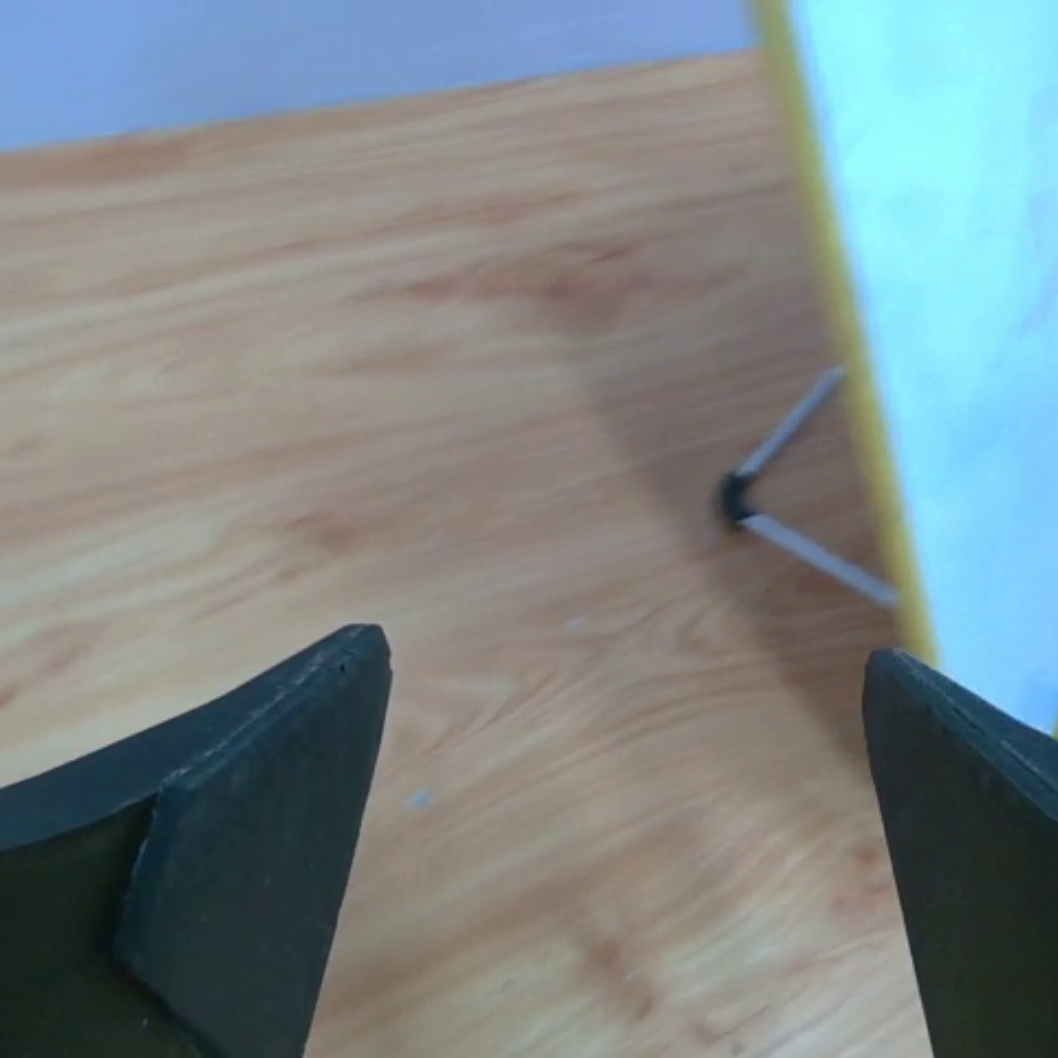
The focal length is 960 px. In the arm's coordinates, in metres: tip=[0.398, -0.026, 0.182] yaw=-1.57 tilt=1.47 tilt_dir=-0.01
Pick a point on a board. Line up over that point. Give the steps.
Board: pixel (1034, 133)
Where the gripper would land: (561, 911)
Error right in the picture ≈ 0.102 m
Error up in the picture ≈ 0.157 m
Picture right, in the arm's axes = (cos(yaw), sin(yaw)) = (cos(-1.57), sin(-1.57)) = (0.001, -1.000)
Picture up, in the arm's axes = (-sin(yaw), cos(yaw)) = (1.000, 0.001)
Move = error right × picture right + error up × picture up = 0.102 × (0.001, -1.000) + 0.157 × (1.000, 0.001) = (0.157, -0.102) m
Goal = tip + move = (0.398, -0.026) + (0.157, -0.102) = (0.555, -0.128) m
Distance to move = √(0.157² + (-0.102)²) = 0.187 m
Lined up before the move (within 0.02 m)? 0.187 ≥ 0.02, so no
